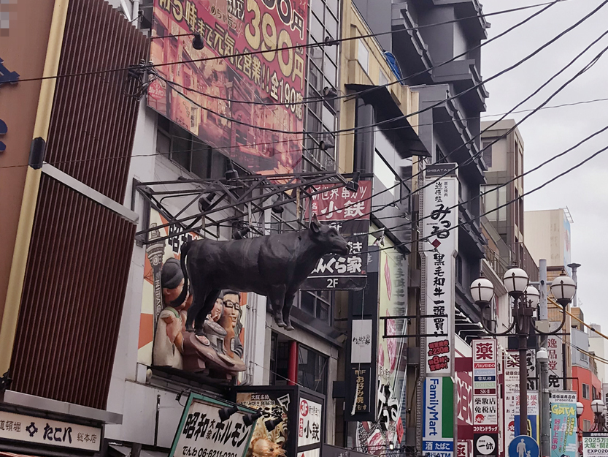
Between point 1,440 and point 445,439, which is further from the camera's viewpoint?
point 445,439

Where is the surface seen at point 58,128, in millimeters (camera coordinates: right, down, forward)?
(-4094, -1664, 17286)

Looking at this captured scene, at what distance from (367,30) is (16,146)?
2280 centimetres

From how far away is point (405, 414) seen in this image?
3576 centimetres

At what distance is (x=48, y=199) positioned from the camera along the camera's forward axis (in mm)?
16908

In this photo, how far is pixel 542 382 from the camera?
144 feet

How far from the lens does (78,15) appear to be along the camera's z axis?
17.6m

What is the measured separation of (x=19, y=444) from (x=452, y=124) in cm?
3493

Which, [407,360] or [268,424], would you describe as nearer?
[268,424]

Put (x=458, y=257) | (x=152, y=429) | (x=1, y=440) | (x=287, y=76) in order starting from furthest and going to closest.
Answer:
(x=458, y=257), (x=287, y=76), (x=152, y=429), (x=1, y=440)

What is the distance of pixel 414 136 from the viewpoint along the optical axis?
1527 inches

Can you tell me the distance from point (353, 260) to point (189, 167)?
553cm

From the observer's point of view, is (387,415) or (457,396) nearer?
(387,415)

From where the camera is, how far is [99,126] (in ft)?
60.4

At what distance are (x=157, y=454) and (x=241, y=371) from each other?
3.07 m

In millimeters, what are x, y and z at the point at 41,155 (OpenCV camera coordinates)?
(-4140, -1151, 16411)

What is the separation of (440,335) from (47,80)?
20947mm

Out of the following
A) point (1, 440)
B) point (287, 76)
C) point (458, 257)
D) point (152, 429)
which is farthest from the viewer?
point (458, 257)

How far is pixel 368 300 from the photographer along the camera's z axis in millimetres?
31818

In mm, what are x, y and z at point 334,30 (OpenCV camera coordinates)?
(988, -6277, 32294)

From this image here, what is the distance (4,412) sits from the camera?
1598 centimetres

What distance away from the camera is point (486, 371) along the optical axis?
38.8 meters

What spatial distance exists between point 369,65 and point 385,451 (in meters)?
13.3
